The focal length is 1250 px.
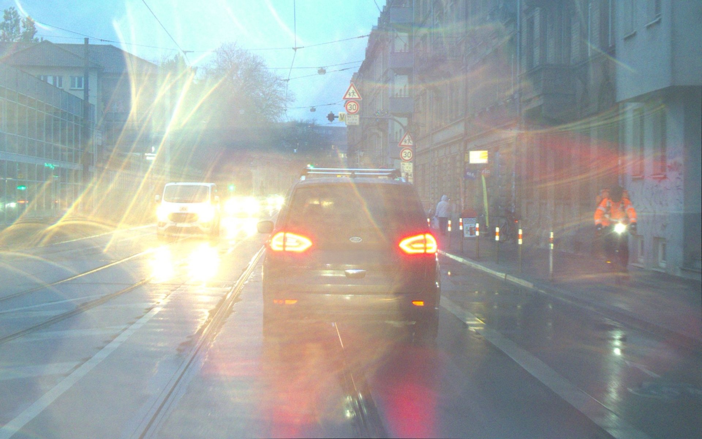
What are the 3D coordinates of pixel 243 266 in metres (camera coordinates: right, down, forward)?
(-1.00, 0.48, 11.93)

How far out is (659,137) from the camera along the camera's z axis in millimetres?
25671

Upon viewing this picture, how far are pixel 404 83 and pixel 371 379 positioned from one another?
42083 mm

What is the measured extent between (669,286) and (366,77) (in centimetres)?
3328

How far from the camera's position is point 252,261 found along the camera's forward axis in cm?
1194

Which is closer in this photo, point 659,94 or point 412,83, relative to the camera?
point 659,94

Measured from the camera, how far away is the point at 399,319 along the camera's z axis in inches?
468

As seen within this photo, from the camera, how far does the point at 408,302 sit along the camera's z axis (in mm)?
11931

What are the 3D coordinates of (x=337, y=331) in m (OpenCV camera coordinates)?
(-0.10, 1.10, 11.84)

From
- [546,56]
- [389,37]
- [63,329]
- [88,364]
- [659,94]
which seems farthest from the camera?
[389,37]

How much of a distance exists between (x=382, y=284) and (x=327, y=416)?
134cm

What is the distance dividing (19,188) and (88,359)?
44.8m

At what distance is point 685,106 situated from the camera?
23795mm

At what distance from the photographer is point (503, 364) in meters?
11.8

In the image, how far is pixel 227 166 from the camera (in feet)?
39.1

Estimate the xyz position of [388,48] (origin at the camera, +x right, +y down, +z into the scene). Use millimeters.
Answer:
(1696, -7014, 53091)

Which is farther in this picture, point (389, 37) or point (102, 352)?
point (389, 37)

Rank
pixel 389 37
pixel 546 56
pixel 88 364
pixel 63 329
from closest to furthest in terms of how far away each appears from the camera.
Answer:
pixel 88 364, pixel 63 329, pixel 546 56, pixel 389 37

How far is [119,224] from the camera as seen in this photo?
172 ft

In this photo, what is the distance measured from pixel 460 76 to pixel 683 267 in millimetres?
34270

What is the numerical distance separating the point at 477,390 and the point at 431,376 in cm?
45

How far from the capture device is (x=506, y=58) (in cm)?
4598

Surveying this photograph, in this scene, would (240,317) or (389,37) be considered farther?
(389,37)
